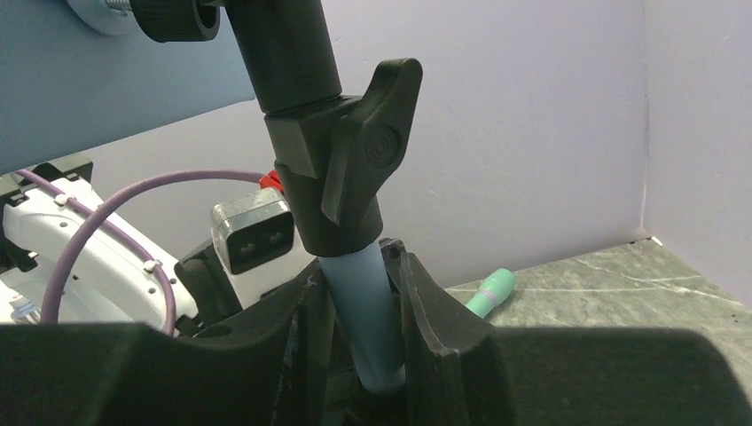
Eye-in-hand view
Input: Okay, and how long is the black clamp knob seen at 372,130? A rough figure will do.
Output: 0.04 m.
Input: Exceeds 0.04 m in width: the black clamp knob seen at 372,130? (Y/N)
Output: N.
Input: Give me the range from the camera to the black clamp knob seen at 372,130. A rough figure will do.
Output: 0.09 m.
